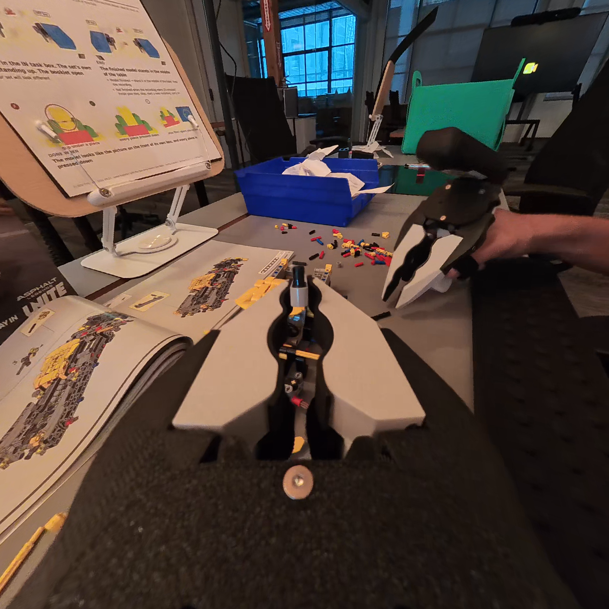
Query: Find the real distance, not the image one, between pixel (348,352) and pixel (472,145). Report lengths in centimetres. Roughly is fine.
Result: 26 centimetres.
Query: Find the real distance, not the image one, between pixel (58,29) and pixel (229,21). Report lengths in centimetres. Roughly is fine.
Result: 593 centimetres.
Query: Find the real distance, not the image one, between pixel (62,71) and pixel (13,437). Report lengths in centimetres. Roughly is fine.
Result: 43 centimetres.
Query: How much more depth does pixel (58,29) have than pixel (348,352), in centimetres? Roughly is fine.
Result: 24 centimetres.
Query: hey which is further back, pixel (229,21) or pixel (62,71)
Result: Pixel (229,21).
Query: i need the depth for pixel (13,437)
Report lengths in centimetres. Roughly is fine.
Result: 21 centimetres.
